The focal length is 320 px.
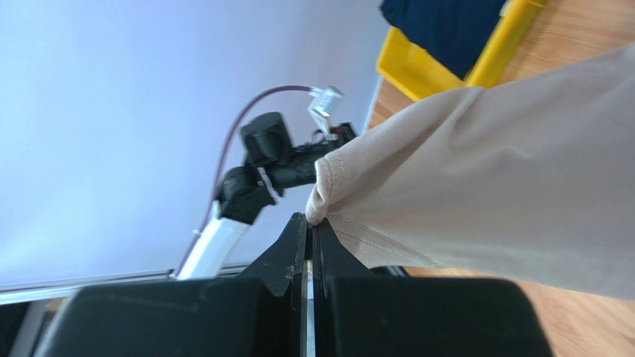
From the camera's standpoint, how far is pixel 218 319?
1.24 inches

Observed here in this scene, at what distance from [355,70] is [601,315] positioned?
2.122 feet

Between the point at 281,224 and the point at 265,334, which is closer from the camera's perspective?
the point at 265,334

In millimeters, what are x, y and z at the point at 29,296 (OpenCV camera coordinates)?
(-697, 291, 778)

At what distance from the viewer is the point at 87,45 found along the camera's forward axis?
22.56 inches

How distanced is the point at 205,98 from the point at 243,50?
133mm

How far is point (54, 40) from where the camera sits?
55.3 centimetres

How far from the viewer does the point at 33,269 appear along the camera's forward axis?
76.8 centimetres

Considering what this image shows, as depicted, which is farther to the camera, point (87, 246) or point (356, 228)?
point (87, 246)

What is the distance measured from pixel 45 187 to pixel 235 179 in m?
0.496

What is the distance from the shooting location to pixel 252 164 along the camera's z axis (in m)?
0.473

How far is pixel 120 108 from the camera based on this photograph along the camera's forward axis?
64.9cm

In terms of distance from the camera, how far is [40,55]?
55.6 centimetres

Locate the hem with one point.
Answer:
[335, 173]

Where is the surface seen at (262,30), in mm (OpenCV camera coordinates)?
(-106, -310, 670)

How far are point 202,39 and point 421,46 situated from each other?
16.56 inches

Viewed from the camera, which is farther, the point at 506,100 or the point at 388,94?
the point at 388,94

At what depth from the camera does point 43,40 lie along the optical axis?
1.796 ft
